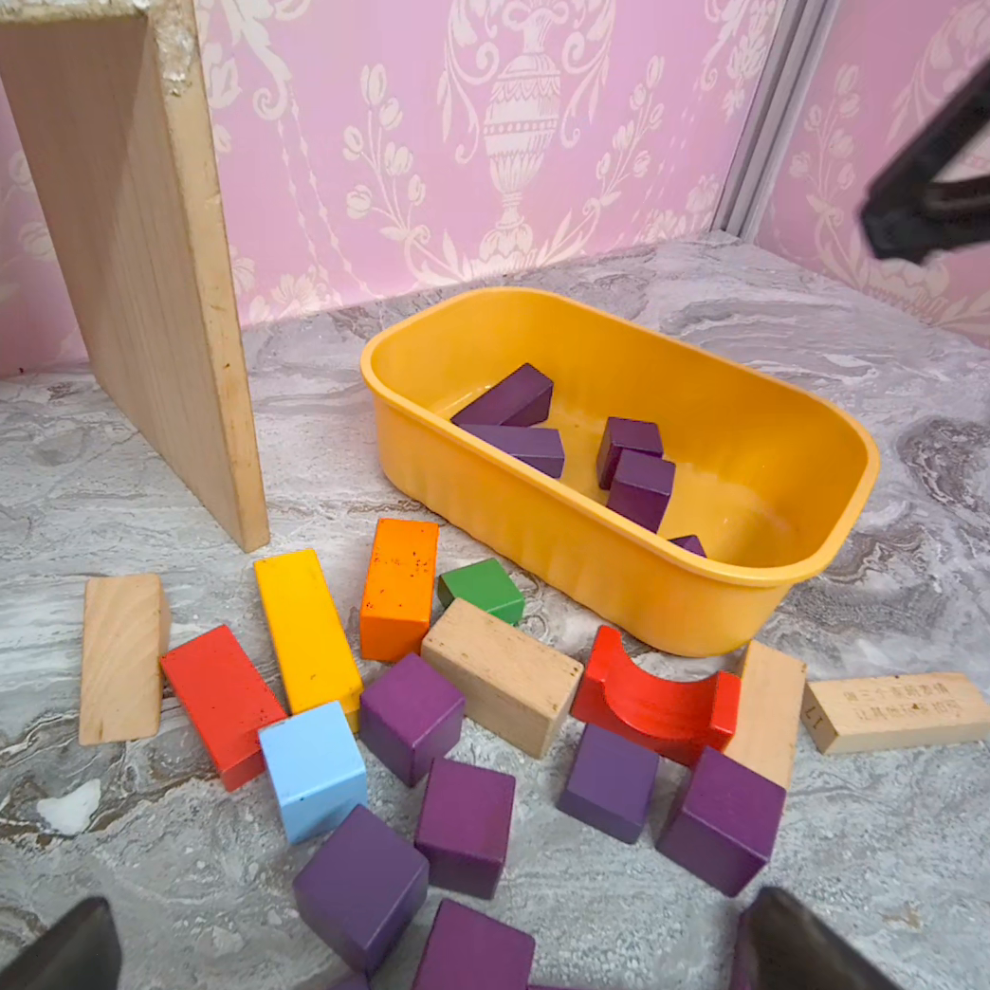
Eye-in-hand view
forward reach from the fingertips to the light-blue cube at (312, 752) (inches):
4
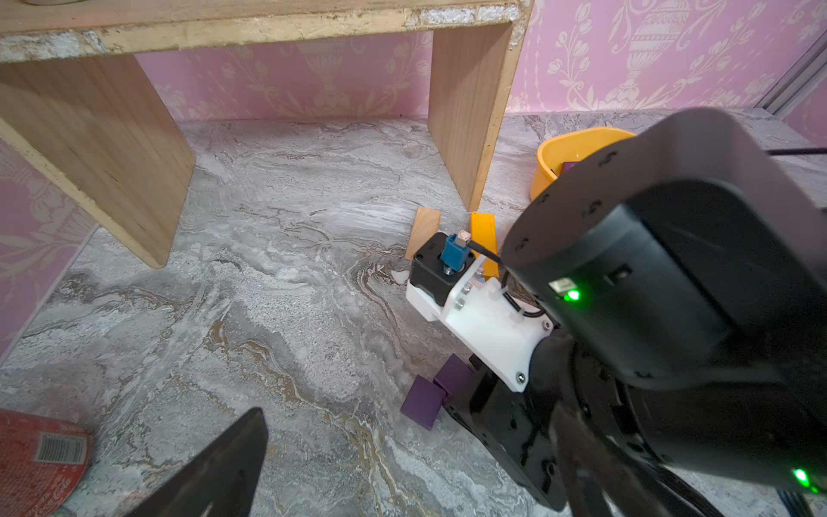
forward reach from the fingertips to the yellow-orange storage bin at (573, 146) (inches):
14
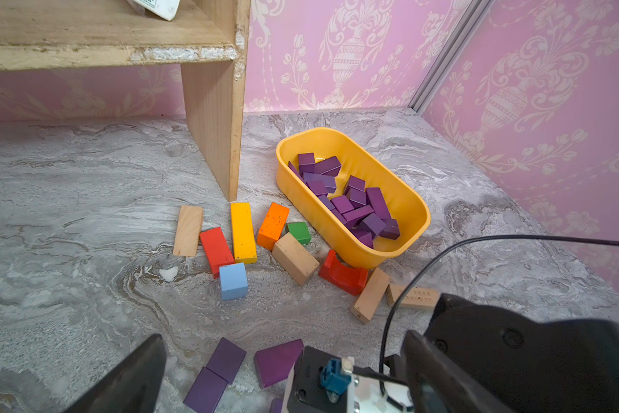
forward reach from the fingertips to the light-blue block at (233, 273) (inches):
6
